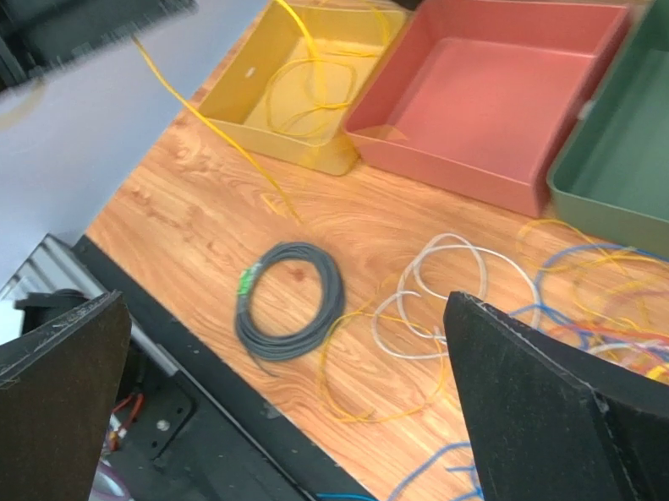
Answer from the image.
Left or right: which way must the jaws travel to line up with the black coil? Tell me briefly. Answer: right
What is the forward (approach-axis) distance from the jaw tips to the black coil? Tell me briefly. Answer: About 22.4 cm along the axis.
